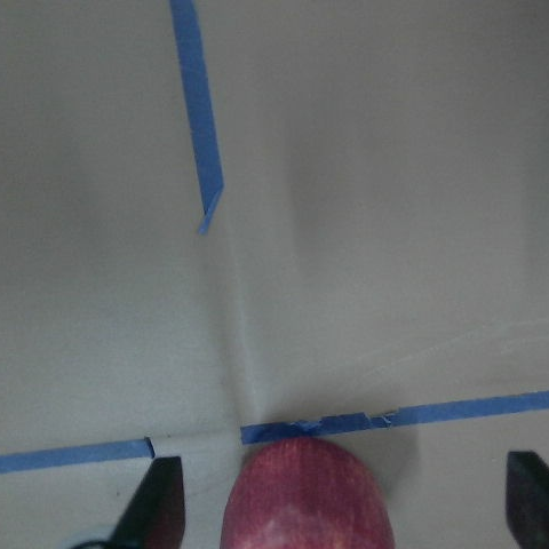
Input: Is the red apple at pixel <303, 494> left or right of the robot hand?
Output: left
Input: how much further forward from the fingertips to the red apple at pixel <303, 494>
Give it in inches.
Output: 1.8
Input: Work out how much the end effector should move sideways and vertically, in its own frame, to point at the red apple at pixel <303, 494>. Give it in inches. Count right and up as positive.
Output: [-0.4, -1.4]
